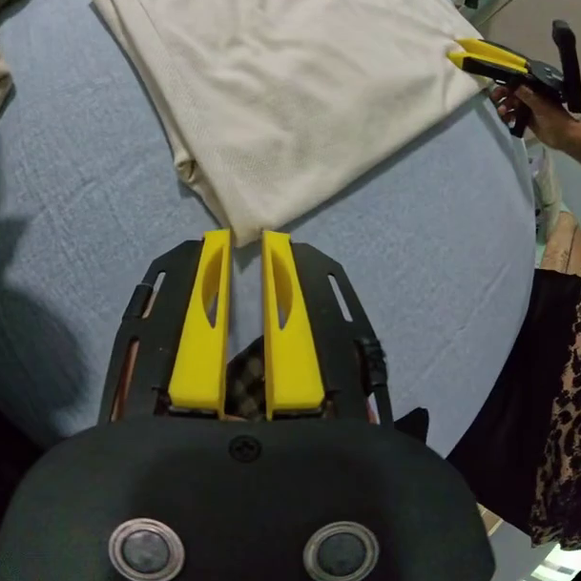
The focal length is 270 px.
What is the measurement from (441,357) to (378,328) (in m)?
0.108

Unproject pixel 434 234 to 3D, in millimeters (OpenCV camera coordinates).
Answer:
(162, -55, 276)

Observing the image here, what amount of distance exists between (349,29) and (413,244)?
252mm

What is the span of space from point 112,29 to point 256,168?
21.2 cm

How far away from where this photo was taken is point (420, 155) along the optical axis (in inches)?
10.34

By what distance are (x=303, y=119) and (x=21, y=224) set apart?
25.2 cm

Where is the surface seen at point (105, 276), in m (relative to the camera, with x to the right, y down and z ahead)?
(-0.134, -0.006, 0.167)

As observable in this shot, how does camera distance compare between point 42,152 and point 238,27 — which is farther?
point 238,27

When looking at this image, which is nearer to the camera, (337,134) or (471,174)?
(337,134)

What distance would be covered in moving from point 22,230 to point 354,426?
24.6 centimetres

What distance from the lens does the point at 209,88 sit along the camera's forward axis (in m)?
0.166

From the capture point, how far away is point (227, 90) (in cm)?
17.2

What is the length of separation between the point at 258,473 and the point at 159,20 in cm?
30.2

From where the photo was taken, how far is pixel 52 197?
0.474ft

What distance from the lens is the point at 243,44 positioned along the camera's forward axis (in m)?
0.172

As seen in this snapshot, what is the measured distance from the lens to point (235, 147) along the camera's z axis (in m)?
0.179

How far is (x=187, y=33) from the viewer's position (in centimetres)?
15.1

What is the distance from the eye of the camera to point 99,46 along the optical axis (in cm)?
13.6

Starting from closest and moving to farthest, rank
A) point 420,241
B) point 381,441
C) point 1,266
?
point 381,441 < point 1,266 < point 420,241

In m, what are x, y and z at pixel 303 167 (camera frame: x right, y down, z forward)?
(0.013, -0.097, 0.200)

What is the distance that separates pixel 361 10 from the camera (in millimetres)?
215

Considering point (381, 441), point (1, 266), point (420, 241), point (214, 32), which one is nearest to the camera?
point (381, 441)

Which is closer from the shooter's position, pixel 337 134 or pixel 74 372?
pixel 74 372
